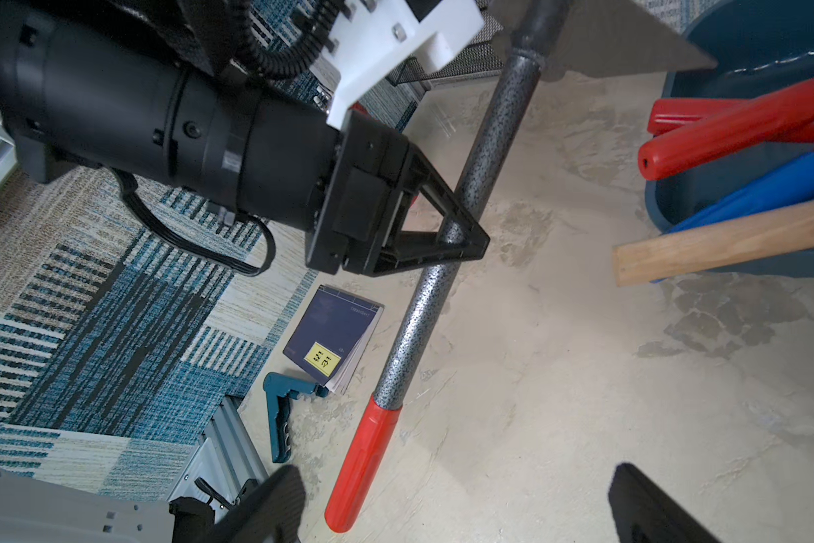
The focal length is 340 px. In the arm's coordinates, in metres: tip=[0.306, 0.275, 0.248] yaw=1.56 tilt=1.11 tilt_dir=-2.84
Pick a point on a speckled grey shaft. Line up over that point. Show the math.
Speckled grey shaft: pixel (523, 69)
Going straight down, the gripper lands at: (614, 513)
Gap right in the picture ≈ 0.034 m (measured in the arm's xy plane; from this camera angle, the point appears left of the landing spot)
Gap up in the picture ≈ 0.208 m
Picture right, in the arm's axes = (cos(yaw), sin(yaw)) = (cos(1.56), sin(1.56)) = (0.011, 1.000)
Picture up, in the arm's axes = (-sin(yaw), cos(yaw)) = (-1.000, 0.011)
Move = gap right × picture right + gap up × picture up = 0.034 × (0.011, 1.000) + 0.208 × (-1.000, 0.011) = (-0.208, 0.036) m
Goal = tip + move = (0.306, 0.275) + (-0.208, 0.036) = (0.098, 0.311) m
Distance to move = √((-0.208)² + 0.036²) = 0.211 m
Already lined up (within 0.02 m)? 0.211 ≥ 0.02, so no
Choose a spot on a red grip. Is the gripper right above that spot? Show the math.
Red grip: pixel (376, 427)
Going straight down, the gripper lands at: (614, 513)
Gap right in the picture ≈ -0.131 m
Gap up in the picture ≈ 0.048 m
Picture right, in the arm's axes = (cos(yaw), sin(yaw)) = (cos(1.56), sin(1.56)) = (0.011, 1.000)
Picture up, in the arm's axes = (-sin(yaw), cos(yaw)) = (-1.000, 0.011)
Move = gap right × picture right + gap up × picture up = -0.131 × (0.011, 1.000) + 0.048 × (-1.000, 0.011) = (-0.049, -0.130) m
Goal = tip + move = (0.306, 0.275) + (-0.049, -0.130) = (0.257, 0.145) m
Distance to move = √((-0.049)² + (-0.130)²) = 0.139 m
Lined up (within 0.02 m)? 0.139 ≥ 0.02, so no
